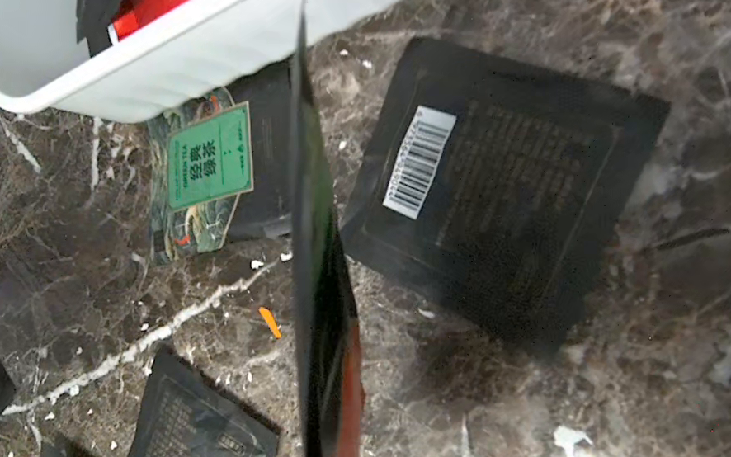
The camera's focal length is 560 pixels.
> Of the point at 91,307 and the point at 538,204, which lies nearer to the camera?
the point at 538,204
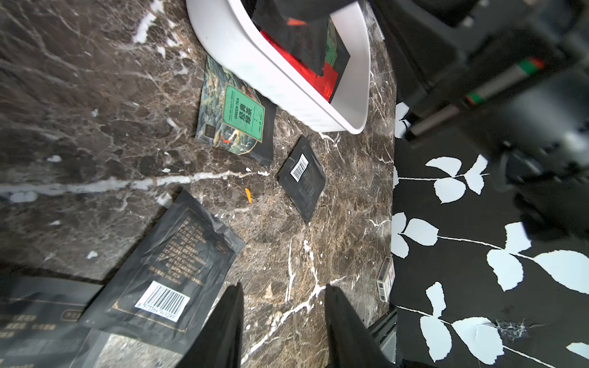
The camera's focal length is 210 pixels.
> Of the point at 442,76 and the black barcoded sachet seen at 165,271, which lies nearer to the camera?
the point at 442,76
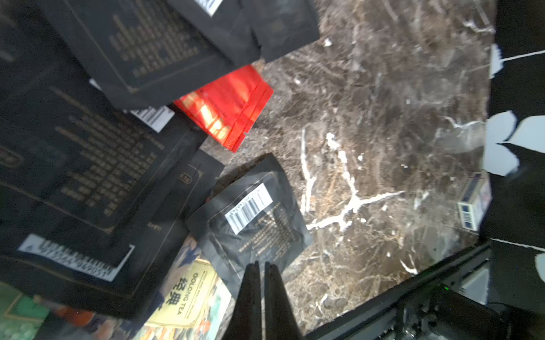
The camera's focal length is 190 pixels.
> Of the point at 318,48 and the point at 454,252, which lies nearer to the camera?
the point at 318,48
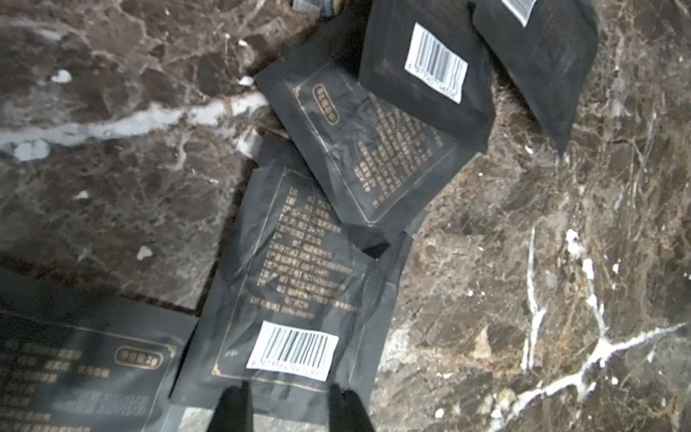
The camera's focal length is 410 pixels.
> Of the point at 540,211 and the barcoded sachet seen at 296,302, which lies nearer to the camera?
the barcoded sachet seen at 296,302
